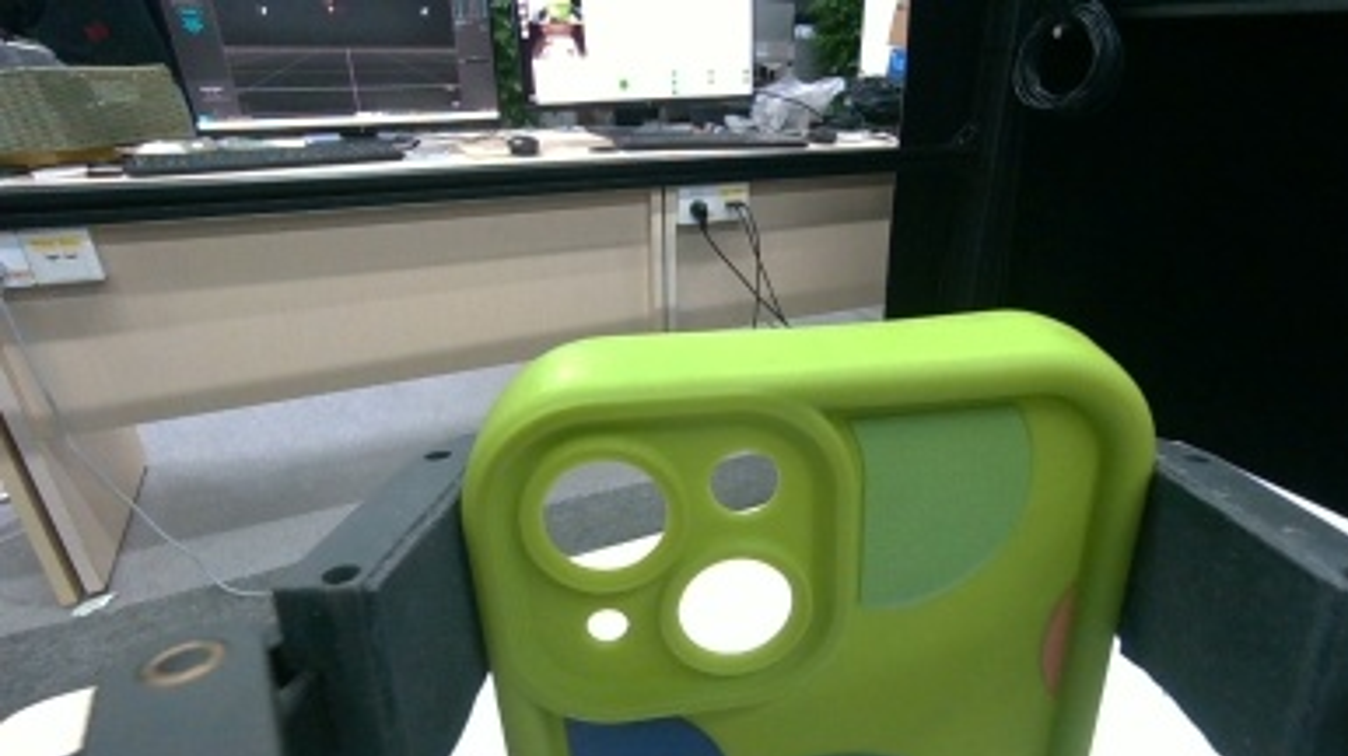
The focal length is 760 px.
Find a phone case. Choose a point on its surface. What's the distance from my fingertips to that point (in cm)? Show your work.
Where the fingertips would meet: pixel (805, 471), depth: about 11.4 cm
Phone case: pixel (817, 677), depth: about 8.7 cm
Forward = object depth - fingertip depth = 8.7 - 11.4 = -2.7 cm
Right of the fingertips: about -0.1 cm
Down from the fingertips: about 2.2 cm
Total distance = sqrt(forward^2 + right^2 + down^2) = sqrt((-2.7)^2 + (-0.1)^2 + 2.2^2) = 3.5 cm
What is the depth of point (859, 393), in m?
0.076
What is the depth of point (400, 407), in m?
2.217
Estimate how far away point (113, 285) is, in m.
1.283
